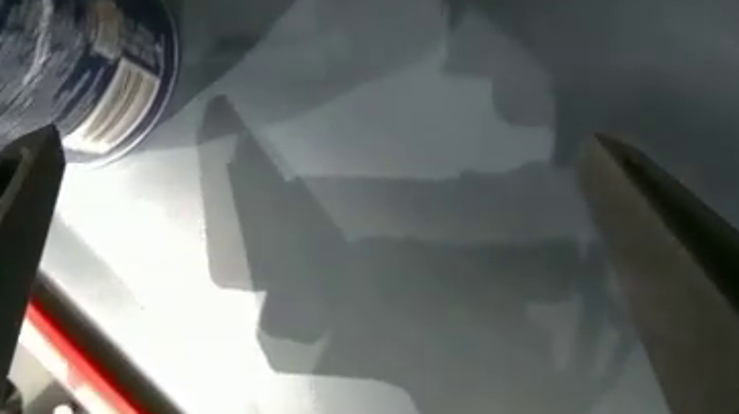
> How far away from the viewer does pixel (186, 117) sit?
approx. 0.202 metres
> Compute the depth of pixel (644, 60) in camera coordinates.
approx. 0.211 metres
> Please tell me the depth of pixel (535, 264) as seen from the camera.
approx. 0.210 metres
